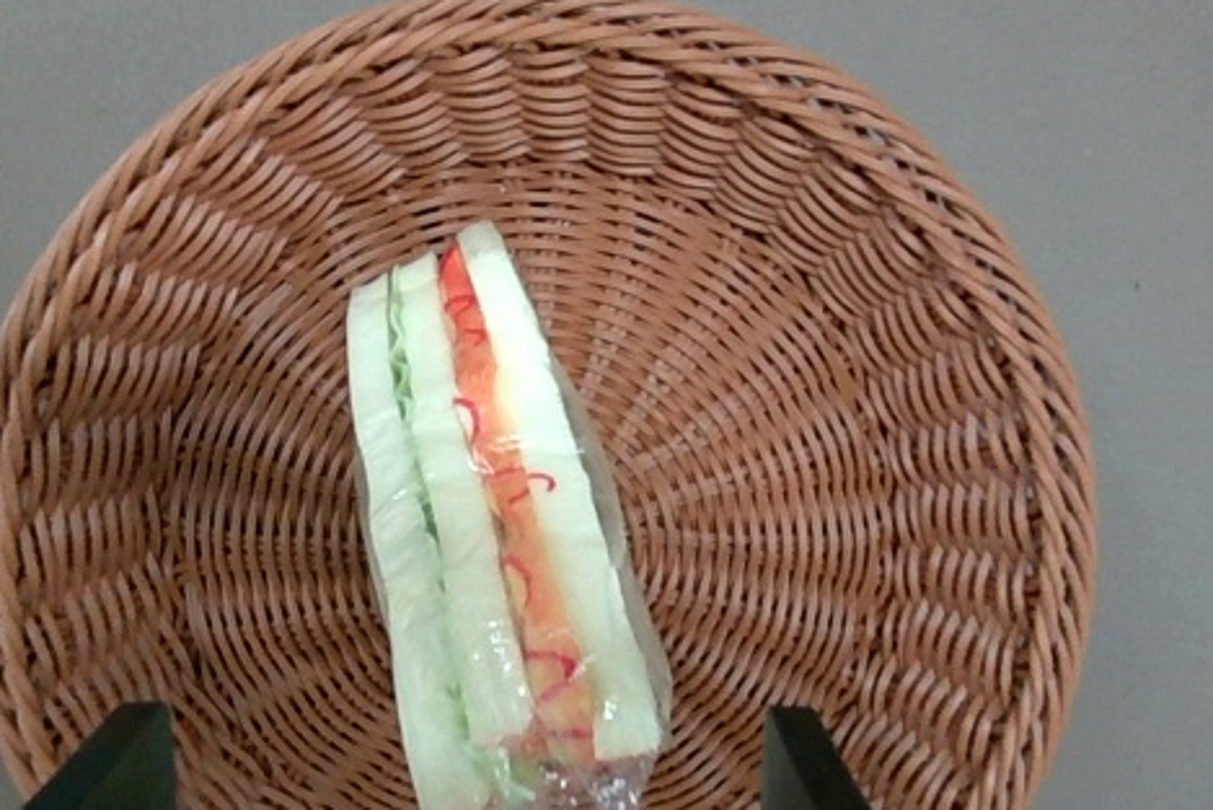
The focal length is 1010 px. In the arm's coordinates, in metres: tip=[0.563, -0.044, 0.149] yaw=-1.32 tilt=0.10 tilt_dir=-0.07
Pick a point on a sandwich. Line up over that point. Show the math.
Sandwich: at (487, 518)
Where the gripper would land: (481, 662)
Gap right in the picture ≈ 0.001 m
Gap up in the picture ≈ 0.024 m
Picture right, in the arm's axes = (cos(yaw), sin(yaw)) = (cos(-1.32), sin(-1.32)) = (0.248, -0.969)
Picture up, in the arm's axes = (-sin(yaw), cos(yaw)) = (0.969, 0.248)
Move = gap right * picture right + gap up * picture up = 0.001 * (0.248, -0.969) + 0.024 * (0.969, 0.248) = (0.024, 0.005) m
New position = tip + move = (0.563, -0.044) + (0.024, 0.005) = (0.587, -0.039) m
Distance to move = sqrt(0.024^2 + 0.005^2) = 0.025 m
Lined up to begin with (within 0.02 m)? 0.025 >= 0.02, so no
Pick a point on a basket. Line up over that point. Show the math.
Basket: at (854, 417)
Where the gripper would land: (481, 662)
Gap right in the picture ≈ 0.109 m
Gap up in the picture ≈ 0.037 m
Picture right, in the arm's axes = (cos(yaw), sin(yaw)) = (cos(-1.32), sin(-1.32)) = (0.248, -0.969)
Picture up, in the arm's axes = (-sin(yaw), cos(yaw)) = (0.969, 0.248)
Move = gap right * picture right + gap up * picture up = 0.109 * (0.248, -0.969) + 0.037 * (0.969, 0.248) = (0.063, -0.096) m
New position = tip + move = (0.563, -0.044) + (0.063, -0.096) = (0.626, -0.140) m
Distance to move = sqrt(0.063^2 + (-0.096)^2) = 0.115 m
Lined up to begin with (within 0.02 m)? 0.115 >= 0.02, so no
